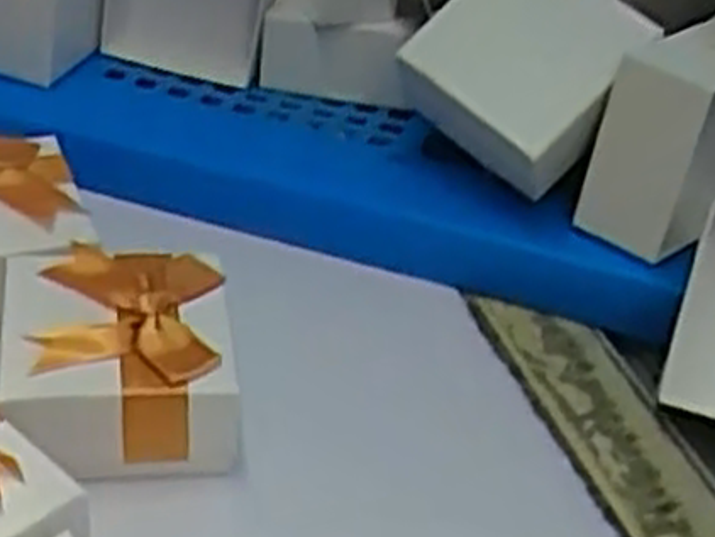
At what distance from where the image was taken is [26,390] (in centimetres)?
36.8

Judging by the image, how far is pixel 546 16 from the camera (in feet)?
1.65

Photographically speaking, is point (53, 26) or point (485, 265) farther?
point (53, 26)

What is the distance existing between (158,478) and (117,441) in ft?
0.06

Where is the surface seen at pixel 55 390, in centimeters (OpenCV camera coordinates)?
(-8.7, 3.5, 37.0)

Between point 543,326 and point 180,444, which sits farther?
point 543,326

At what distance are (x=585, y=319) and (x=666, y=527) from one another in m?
0.09

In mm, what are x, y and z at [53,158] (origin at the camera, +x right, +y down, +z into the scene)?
(-109, -40, 462)

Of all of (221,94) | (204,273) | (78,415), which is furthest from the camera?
(221,94)

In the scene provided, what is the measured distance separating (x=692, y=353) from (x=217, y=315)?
0.15m

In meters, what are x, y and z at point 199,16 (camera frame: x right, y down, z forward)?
(-0.069, -0.110, 0.566)

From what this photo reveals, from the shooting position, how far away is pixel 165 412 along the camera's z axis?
1.230 feet

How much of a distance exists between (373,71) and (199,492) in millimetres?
231

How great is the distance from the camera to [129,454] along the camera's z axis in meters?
0.38

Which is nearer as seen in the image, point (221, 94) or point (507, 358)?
point (507, 358)

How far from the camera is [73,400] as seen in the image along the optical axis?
1.213ft

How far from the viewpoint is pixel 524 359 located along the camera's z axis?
45.3 cm

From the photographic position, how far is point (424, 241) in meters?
0.47

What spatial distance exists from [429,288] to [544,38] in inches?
4.51

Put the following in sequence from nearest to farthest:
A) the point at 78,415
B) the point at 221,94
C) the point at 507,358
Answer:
the point at 78,415, the point at 507,358, the point at 221,94

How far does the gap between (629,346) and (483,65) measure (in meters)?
0.13

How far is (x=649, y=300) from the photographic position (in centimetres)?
44.8

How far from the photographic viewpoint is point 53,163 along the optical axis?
46.3cm
